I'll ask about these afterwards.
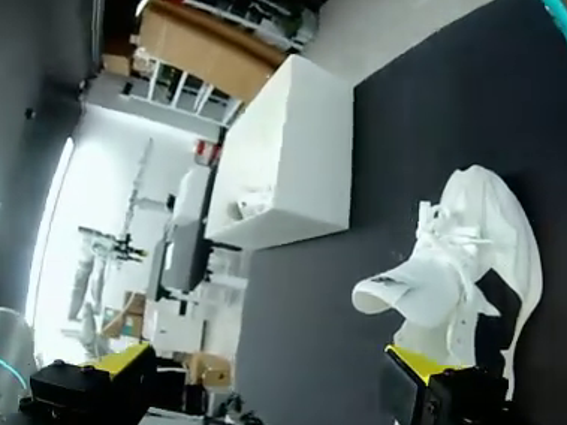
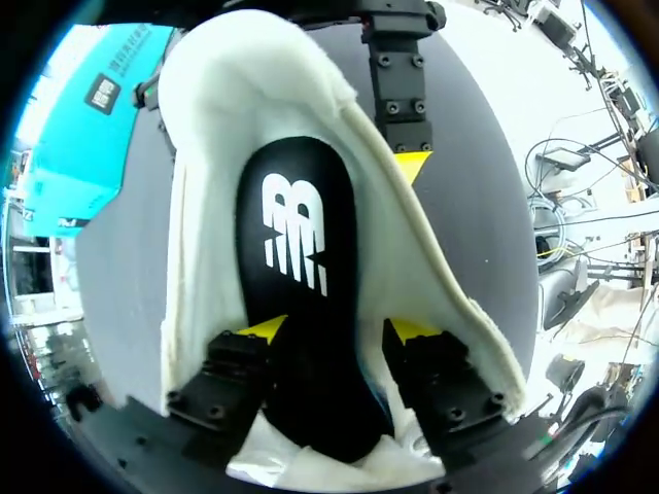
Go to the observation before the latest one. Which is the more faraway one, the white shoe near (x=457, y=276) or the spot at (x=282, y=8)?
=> The spot at (x=282, y=8).
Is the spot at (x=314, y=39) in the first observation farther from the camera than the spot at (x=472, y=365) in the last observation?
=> Yep.
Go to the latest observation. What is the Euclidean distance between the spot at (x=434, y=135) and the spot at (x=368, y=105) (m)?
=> 0.05 m.
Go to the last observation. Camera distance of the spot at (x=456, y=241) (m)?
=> 0.13 m.
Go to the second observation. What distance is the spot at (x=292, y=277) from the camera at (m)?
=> 0.11 m.
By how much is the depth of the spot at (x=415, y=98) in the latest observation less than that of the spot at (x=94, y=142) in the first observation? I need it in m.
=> 4.14 m.
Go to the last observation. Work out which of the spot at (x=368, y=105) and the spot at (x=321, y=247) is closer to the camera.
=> The spot at (x=321, y=247).
